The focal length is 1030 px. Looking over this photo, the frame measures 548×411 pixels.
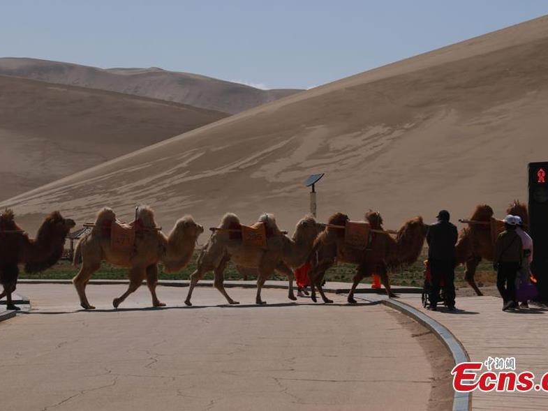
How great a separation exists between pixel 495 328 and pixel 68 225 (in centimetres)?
1084

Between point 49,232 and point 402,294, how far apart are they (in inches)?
327

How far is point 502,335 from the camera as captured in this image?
12.2 metres

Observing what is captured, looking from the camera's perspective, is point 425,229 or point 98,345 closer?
point 98,345

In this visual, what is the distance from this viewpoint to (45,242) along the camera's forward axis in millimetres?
20945

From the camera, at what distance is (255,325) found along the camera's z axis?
50.6ft

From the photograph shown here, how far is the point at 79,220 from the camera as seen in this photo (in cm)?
7399

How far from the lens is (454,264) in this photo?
17710mm

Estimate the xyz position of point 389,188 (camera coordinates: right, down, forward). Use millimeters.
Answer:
(7425, -1080, 66317)

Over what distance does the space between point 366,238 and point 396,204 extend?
42.9 metres

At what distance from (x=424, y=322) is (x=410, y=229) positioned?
694 cm

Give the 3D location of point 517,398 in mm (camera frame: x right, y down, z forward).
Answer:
(1947, 1545, 8211)

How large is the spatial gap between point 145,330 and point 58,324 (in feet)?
6.85

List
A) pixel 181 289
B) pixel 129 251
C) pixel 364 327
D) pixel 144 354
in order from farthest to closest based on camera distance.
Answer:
1. pixel 181 289
2. pixel 129 251
3. pixel 364 327
4. pixel 144 354

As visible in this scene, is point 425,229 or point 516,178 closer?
point 425,229

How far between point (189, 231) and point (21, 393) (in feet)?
37.3

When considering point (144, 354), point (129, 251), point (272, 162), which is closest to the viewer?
point (144, 354)

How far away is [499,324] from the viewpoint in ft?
44.6

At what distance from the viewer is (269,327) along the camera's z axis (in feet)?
49.3

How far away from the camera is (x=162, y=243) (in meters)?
20.6

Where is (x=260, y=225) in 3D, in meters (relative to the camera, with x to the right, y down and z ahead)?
(-0.28, 0.40, 21.02)

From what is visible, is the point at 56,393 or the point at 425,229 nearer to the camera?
the point at 56,393

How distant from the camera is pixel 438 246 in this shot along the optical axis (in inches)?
667
